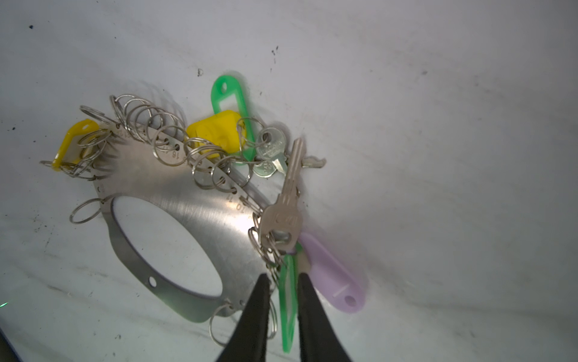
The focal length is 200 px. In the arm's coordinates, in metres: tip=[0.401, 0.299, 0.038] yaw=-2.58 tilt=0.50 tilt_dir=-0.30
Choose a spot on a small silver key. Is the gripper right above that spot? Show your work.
Small silver key: at (271, 151)
Going straight down, the gripper lands at: (287, 270)
Error right in the picture: about -0.011 m
Error up in the picture: about 0.059 m
Picture right, in the arm's axes = (cos(yaw), sin(yaw)) = (cos(-2.58), sin(-2.58)) = (-0.846, -0.533)
Picture up, in the arm's axes = (-sin(yaw), cos(yaw)) = (0.533, -0.846)
Move = error right * picture right + error up * picture up = -0.011 * (-0.846, -0.533) + 0.059 * (0.533, -0.846) = (0.041, -0.044) m
Target = tip + move = (0.401, 0.299) + (0.041, -0.044) = (0.442, 0.255) m
Distance to move = sqrt(0.041^2 + (-0.044)^2) = 0.060 m
Lined up (within 0.02 m)? 0.060 >= 0.02, so no
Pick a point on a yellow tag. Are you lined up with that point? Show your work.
Yellow tag: at (69, 151)
Going straight down, the gripper lands at: (287, 270)
Error right in the picture: about -0.166 m
Error up in the picture: about 0.058 m
Picture right, in the arm's axes = (cos(yaw), sin(yaw)) = (cos(-2.58), sin(-2.58)) = (-0.846, -0.533)
Picture up, in the arm's axes = (-sin(yaw), cos(yaw)) = (0.533, -0.846)
Move = error right * picture right + error up * picture up = -0.166 * (-0.846, -0.533) + 0.058 * (0.533, -0.846) = (0.171, 0.039) m
Target = tip + move = (0.401, 0.299) + (0.171, 0.039) = (0.572, 0.338) m
Distance to move = sqrt(0.171^2 + 0.039^2) = 0.175 m
Lined up (within 0.02 m)? 0.175 >= 0.02, so no
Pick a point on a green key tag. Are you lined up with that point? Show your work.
Green key tag: at (225, 86)
Going straight down, the gripper lands at: (287, 270)
Error right in the picture: about -0.040 m
Error up in the picture: about 0.095 m
Picture right, in the arm's axes = (cos(yaw), sin(yaw)) = (cos(-2.58), sin(-2.58)) = (-0.846, -0.533)
Picture up, in the arm's axes = (-sin(yaw), cos(yaw)) = (0.533, -0.846)
Move = error right * picture right + error up * picture up = -0.040 * (-0.846, -0.533) + 0.095 * (0.533, -0.846) = (0.084, -0.059) m
Target = tip + move = (0.401, 0.299) + (0.084, -0.059) = (0.485, 0.240) m
Distance to move = sqrt(0.084^2 + (-0.059)^2) = 0.103 m
Lined up (within 0.02 m)? 0.103 >= 0.02, so no
